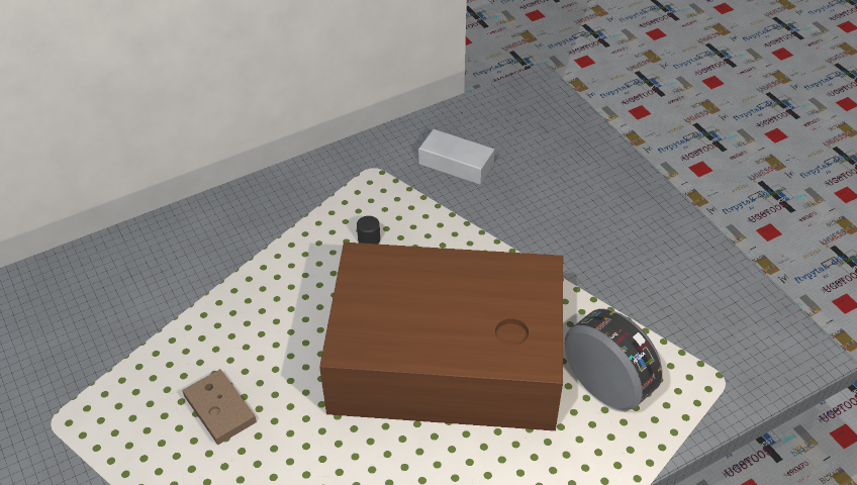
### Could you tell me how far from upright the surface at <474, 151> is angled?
90 degrees

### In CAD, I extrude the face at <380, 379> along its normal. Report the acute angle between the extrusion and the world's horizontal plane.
0 degrees

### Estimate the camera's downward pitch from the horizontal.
48 degrees

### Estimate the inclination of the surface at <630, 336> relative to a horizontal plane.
15 degrees

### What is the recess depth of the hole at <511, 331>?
0.7cm

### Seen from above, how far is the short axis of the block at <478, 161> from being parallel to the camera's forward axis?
26 degrees

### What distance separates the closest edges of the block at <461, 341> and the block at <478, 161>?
15.5cm

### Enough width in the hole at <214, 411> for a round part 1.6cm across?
No

